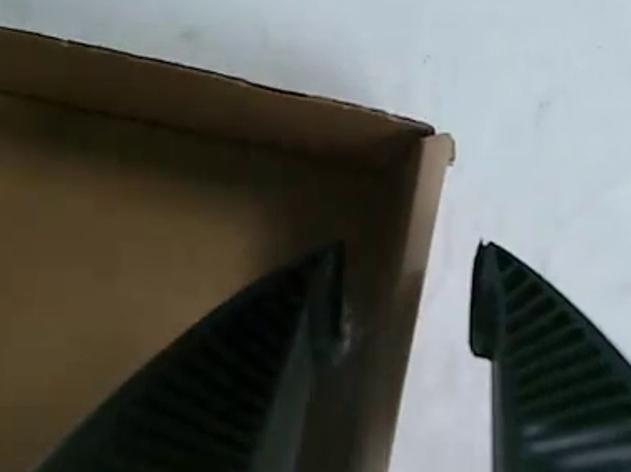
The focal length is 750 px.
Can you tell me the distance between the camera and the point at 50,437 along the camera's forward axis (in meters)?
0.20

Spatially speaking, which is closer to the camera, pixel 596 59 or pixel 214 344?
pixel 214 344

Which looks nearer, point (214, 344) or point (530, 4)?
point (214, 344)

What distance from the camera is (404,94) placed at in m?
0.21

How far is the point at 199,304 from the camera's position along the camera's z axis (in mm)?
202

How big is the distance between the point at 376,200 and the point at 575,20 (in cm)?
7.8

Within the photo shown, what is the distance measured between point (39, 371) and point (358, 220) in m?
0.09

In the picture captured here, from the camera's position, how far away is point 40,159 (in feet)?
0.69

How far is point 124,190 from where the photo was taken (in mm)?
209

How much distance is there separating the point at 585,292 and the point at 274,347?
114mm

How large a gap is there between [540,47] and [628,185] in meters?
0.05

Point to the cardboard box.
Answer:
(187,89)

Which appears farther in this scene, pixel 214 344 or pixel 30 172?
pixel 30 172

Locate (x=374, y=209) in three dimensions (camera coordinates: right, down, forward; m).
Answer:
(0.016, -0.007, 0.200)

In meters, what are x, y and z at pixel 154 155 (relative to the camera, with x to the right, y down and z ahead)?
(-0.043, -0.022, 0.209)

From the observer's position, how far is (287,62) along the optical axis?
21.1 cm

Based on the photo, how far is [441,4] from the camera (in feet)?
0.69

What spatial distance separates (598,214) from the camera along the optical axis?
197 mm
